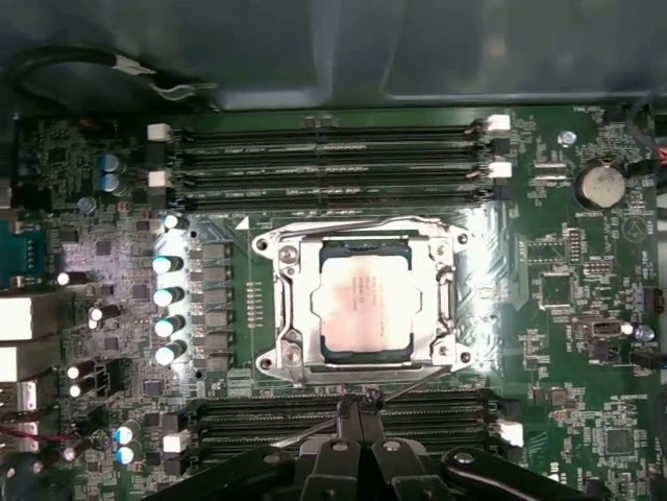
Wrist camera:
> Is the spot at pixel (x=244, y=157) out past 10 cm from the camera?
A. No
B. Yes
B
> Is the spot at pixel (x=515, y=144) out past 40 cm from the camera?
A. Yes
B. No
B
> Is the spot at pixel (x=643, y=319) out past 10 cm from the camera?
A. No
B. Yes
B
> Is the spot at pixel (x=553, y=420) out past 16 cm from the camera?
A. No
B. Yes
B
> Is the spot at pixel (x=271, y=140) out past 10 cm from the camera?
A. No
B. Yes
B
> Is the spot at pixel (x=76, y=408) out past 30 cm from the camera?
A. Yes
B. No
B
